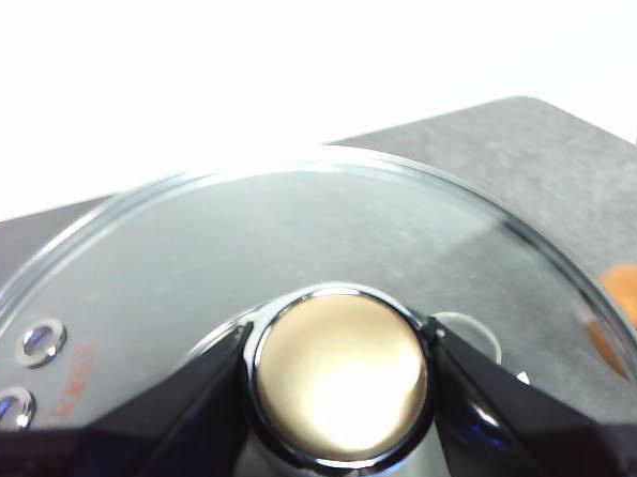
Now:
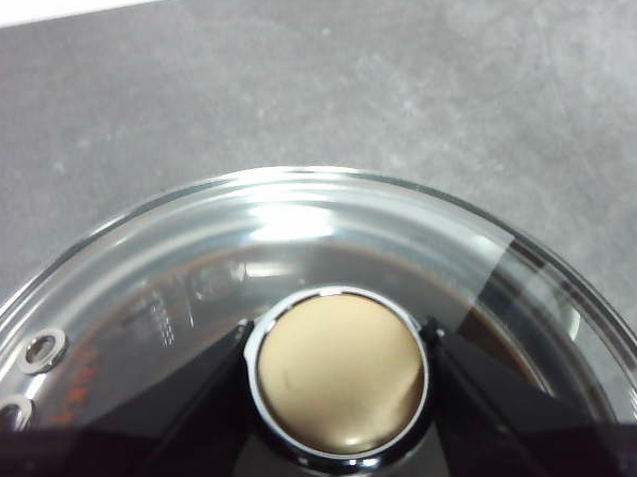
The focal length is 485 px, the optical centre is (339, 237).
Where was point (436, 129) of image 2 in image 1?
[424, 252]
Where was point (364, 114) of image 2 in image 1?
[370, 244]
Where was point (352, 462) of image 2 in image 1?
moved
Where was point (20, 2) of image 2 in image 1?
[129, 181]
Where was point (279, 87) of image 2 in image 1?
[309, 228]
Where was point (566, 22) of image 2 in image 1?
[524, 168]
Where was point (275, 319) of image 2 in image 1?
moved
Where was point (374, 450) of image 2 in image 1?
moved
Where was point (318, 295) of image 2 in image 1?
moved
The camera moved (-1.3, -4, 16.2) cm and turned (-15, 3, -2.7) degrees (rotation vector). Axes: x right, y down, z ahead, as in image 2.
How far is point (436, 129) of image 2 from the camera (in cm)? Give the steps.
Same point in image 1: (424, 252)
Lens distortion: small
Corrected for the turn = (424, 252) rotated by (15, -3, 2.7) degrees = (402, 127)
Parallax in x = 402 − 436 = -34 px
Pixels from centre = 402 − 339 = 63 px
Depth = (focal length × move right − pixels from centre × move ahead) ÷ parallax = (485 × (-1.3) − 63 × 16.2) ÷ (-34) = (-630.5 − 1020.6) ÷ (-34) = -1651.1 ÷ (-34) = 48.6 cm
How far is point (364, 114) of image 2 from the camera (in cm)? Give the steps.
Same point in image 1: (370, 244)
Lens distortion: small
Corrected for the turn = (370, 244) rotated by (15, -3, 2.7) degrees = (348, 116)
Parallax in x = 348 − 364 = -16 px
Pixels from centre = 348 − 339 = 9 px
Depth = (focal length × move right − pixels from centre × move ahead) ÷ parallax = (485 × (-1.3) − 9 × 16.2) ÷ (-16) = (-630.5 − 145.8) ÷ (-16) = -776.3 ÷ (-16) = 48.5 cm
